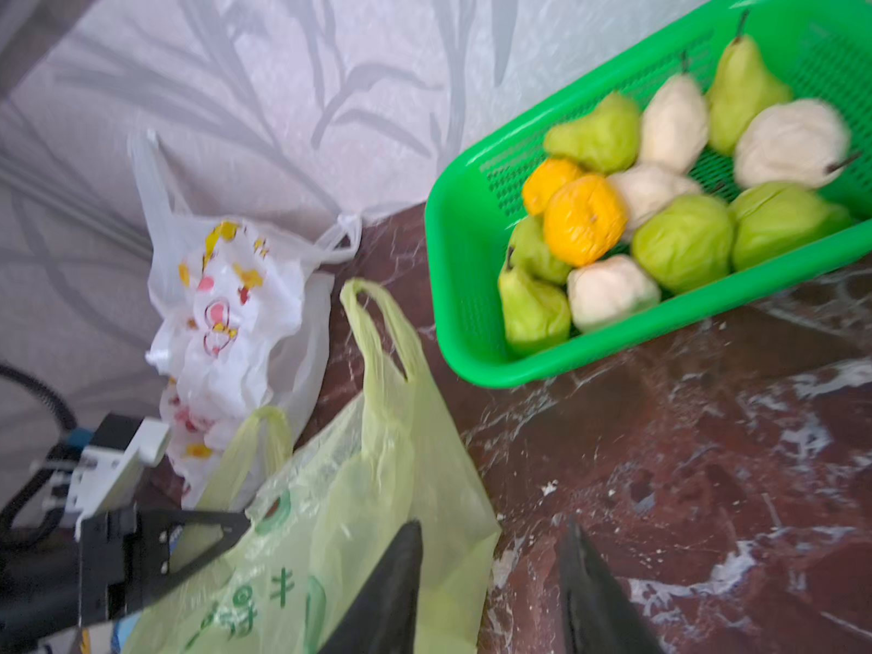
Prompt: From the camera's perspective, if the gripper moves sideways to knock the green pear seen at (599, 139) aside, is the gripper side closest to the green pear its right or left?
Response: right

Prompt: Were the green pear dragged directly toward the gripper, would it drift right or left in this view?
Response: left

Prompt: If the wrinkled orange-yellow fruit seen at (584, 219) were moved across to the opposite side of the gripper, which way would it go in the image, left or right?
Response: left

